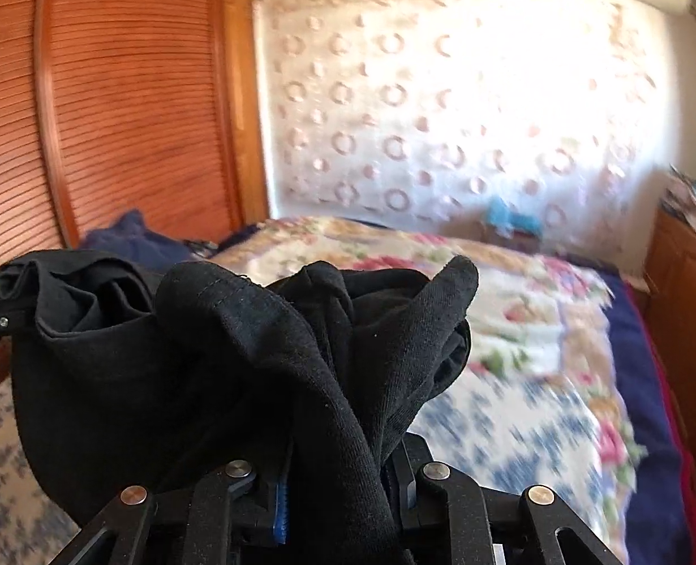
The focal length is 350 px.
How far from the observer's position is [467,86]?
62.02 inches

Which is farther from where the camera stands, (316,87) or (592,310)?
(316,87)

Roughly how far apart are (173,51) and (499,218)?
66.39 inches

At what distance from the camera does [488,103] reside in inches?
61.98

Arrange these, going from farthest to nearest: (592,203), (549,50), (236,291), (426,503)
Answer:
1. (592,203)
2. (549,50)
3. (236,291)
4. (426,503)

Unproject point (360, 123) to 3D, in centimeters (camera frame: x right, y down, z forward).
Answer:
(7.7, -94.5, 191.8)

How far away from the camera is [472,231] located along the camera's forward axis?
192.7 cm

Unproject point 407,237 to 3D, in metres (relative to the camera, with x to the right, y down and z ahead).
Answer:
(0.232, -0.178, 1.342)

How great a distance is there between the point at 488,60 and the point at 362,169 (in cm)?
101.0

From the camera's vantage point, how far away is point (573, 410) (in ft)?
0.868

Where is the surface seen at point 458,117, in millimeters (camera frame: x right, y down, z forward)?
(600, -903, 1680)

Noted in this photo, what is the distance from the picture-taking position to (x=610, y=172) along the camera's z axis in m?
1.399

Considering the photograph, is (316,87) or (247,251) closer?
(247,251)

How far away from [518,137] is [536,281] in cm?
99.1

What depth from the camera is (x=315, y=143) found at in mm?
2087

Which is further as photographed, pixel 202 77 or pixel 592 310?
pixel 202 77

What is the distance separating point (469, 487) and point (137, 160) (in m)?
1.145

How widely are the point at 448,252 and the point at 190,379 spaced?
1.201 metres

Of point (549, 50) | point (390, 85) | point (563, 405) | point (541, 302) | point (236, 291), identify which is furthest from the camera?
point (390, 85)

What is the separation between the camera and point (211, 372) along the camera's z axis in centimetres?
9.8

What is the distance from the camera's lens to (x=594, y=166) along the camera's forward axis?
4.703 feet

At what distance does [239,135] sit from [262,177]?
3.346ft

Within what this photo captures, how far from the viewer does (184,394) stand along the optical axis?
0.325 ft
